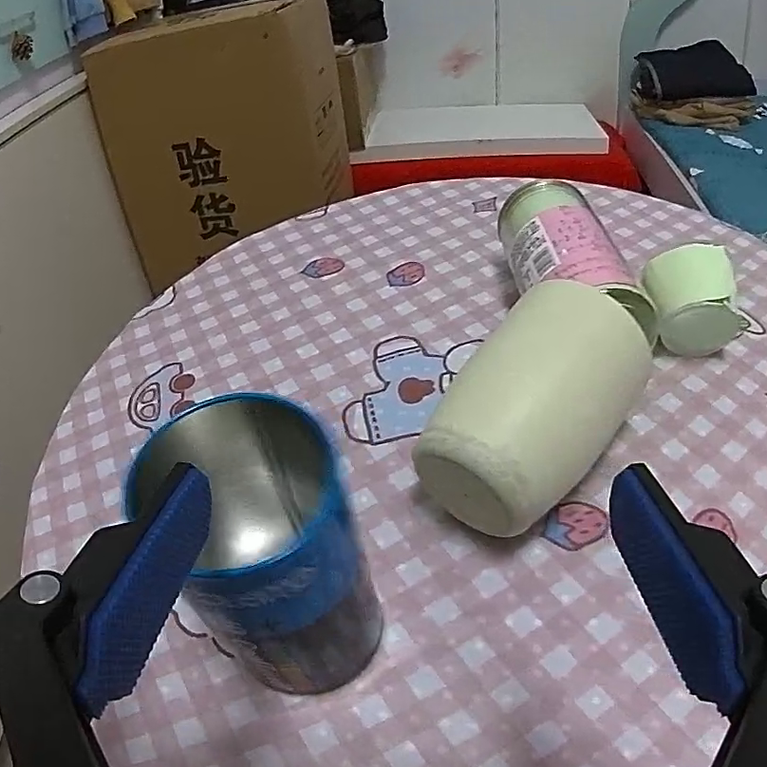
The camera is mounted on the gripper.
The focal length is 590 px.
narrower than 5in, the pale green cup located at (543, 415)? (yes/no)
Yes
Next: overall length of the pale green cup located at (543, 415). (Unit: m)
Approx. 0.123m
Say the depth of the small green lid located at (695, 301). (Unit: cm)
Approx. 30.7cm
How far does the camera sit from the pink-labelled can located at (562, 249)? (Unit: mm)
Approx. 325mm
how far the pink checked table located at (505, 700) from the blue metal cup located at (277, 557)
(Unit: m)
Approx. 0.127m
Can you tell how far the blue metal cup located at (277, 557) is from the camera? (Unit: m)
Approx. 0.141m
